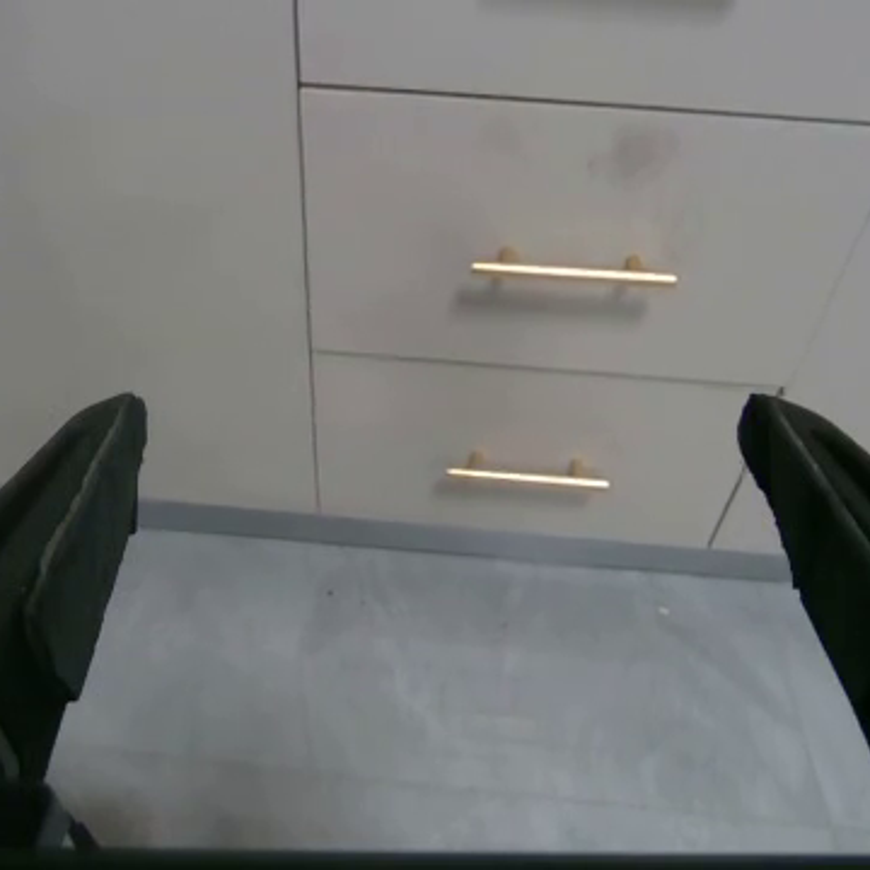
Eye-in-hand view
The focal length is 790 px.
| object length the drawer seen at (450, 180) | 16.1 in. |
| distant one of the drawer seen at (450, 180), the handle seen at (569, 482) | The handle. |
